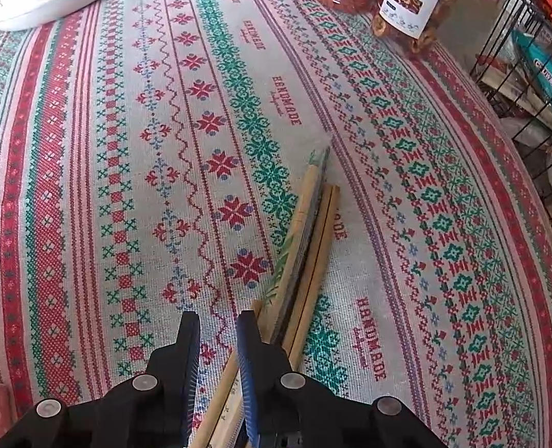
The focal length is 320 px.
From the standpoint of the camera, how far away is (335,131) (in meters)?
0.184

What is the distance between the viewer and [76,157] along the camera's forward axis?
152 mm

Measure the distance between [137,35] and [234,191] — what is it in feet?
0.525

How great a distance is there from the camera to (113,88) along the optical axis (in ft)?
0.571

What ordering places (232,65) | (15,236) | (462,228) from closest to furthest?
(15,236) < (462,228) < (232,65)

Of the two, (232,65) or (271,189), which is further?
(232,65)

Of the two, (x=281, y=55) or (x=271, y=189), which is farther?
(x=281, y=55)

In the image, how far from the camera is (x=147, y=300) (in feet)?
0.433

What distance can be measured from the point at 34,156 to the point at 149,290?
11.7 centimetres

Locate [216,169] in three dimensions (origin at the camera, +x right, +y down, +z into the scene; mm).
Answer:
(-31, -29, 163)

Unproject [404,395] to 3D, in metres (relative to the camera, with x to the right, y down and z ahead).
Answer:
(0.067, 0.082, 0.131)

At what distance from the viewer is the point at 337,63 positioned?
20.9cm

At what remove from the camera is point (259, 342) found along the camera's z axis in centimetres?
9.6

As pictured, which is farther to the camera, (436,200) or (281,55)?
(281,55)

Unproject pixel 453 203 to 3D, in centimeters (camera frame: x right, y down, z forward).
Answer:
(11.4, -1.4, 17.8)

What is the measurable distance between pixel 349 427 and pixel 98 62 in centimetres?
25.2

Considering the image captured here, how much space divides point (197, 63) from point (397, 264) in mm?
177

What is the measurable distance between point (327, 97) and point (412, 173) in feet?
0.235

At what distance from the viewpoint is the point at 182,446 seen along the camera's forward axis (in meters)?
0.060

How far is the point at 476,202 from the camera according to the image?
181 millimetres

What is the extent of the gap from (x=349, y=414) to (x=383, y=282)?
92mm

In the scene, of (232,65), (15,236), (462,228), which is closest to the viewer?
(15,236)

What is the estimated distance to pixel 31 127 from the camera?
155mm
